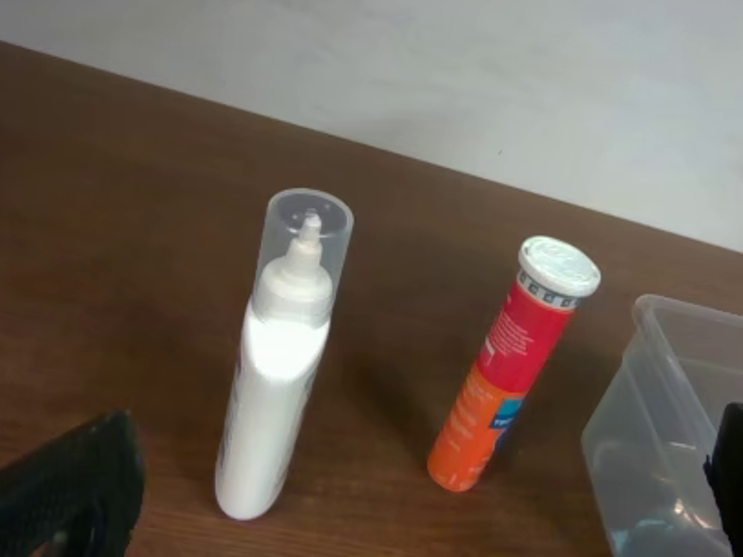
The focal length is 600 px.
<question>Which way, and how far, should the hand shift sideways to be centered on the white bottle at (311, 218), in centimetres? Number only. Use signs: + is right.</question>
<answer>-4.0</answer>
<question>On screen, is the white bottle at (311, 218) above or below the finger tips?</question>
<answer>above</answer>
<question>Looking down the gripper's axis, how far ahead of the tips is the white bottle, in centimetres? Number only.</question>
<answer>11.1</answer>
